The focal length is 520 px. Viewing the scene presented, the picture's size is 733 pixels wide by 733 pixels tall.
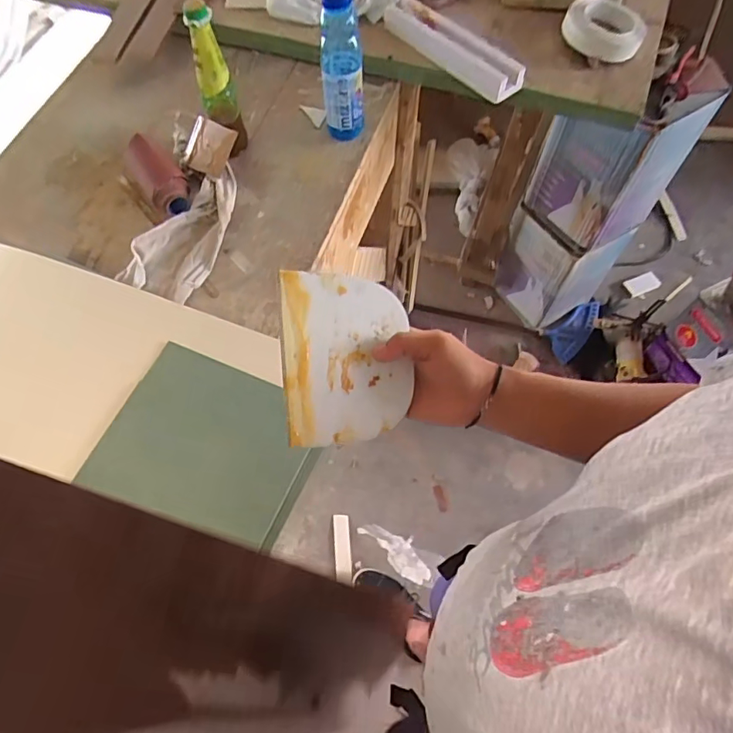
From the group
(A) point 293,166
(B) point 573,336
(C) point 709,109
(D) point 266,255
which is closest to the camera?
(D) point 266,255

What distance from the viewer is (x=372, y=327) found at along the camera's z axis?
0.468 meters

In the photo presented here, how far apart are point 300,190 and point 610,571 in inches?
29.34

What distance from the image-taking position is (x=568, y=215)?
4.719 feet

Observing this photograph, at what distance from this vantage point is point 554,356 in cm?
175.2

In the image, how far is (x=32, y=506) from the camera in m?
0.315

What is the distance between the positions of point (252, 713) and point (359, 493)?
2.827 feet

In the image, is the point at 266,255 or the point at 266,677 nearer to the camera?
the point at 266,677

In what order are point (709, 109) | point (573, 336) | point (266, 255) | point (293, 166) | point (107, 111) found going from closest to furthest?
point (266, 255) → point (293, 166) → point (107, 111) → point (709, 109) → point (573, 336)

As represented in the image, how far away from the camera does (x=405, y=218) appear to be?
1311 mm

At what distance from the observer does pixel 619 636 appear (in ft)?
0.748

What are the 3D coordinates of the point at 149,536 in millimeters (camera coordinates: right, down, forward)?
(-178, 139, 407)

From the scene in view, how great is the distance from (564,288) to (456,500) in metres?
0.692

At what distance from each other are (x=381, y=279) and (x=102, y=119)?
0.770 m

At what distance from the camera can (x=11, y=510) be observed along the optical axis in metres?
0.305

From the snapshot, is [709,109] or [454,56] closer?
[454,56]

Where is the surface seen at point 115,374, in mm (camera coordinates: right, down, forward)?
(-334, 12, 675)

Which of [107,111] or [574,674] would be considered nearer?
[574,674]

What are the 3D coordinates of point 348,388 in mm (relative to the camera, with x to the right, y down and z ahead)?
(-16, 21, 454)

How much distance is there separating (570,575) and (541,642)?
0.135 ft

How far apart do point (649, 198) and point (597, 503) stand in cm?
131.2

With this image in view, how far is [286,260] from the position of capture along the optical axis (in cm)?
78.7

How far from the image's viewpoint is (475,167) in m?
2.043
